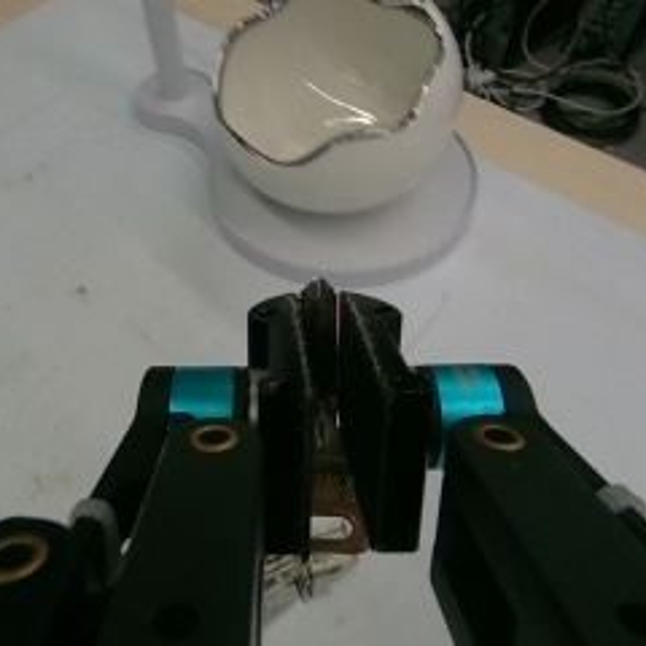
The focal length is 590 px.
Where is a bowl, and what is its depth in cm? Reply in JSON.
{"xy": [335, 109], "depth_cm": 37.2}
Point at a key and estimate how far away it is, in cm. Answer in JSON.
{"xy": [332, 518], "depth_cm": 9.7}
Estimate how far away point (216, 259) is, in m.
0.35
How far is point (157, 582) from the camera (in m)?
0.05
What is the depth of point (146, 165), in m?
0.41
